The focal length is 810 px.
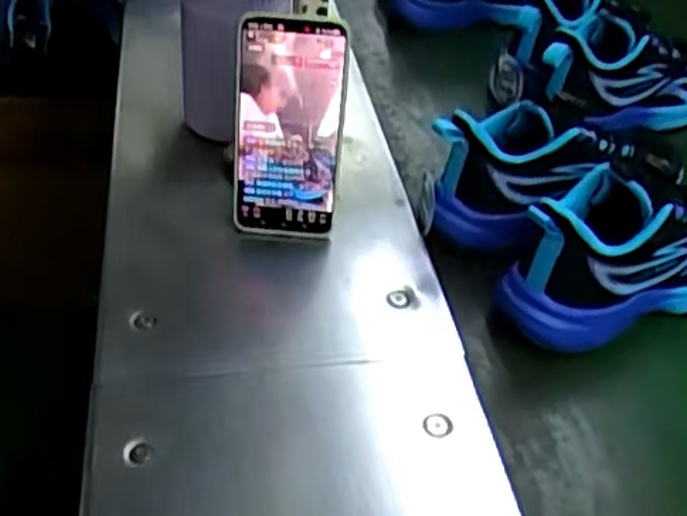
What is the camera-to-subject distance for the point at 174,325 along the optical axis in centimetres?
55.3

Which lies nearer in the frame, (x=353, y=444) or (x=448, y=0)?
(x=353, y=444)

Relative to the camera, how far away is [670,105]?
80.9 cm

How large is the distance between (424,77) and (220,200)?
15.49 inches

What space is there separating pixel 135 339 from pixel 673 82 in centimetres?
57.6

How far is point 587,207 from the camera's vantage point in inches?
23.34

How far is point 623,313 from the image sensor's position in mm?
574

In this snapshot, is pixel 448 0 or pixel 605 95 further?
pixel 448 0

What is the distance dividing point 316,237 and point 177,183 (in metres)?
0.132

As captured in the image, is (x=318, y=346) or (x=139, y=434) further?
(x=318, y=346)

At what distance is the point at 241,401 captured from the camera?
507 millimetres

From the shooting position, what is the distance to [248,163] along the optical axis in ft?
1.987

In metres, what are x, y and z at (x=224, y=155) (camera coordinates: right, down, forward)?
(-0.103, -0.089, 0.701)

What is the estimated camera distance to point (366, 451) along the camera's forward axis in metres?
0.492

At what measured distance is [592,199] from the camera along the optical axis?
586 mm

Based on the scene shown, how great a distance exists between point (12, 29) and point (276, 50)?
78.0 cm

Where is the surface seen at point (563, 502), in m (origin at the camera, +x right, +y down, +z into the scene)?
(0.130, 0.145, 0.491)

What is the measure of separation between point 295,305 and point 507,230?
0.582ft

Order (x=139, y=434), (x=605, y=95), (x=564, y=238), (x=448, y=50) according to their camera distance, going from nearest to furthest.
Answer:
1. (x=139, y=434)
2. (x=564, y=238)
3. (x=605, y=95)
4. (x=448, y=50)

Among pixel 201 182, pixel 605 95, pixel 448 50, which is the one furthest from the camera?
pixel 448 50

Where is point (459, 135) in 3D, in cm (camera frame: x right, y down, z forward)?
(8.6, -9.1, 60.5)

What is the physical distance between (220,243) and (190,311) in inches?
3.00

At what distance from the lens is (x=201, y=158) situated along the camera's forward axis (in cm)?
70.7
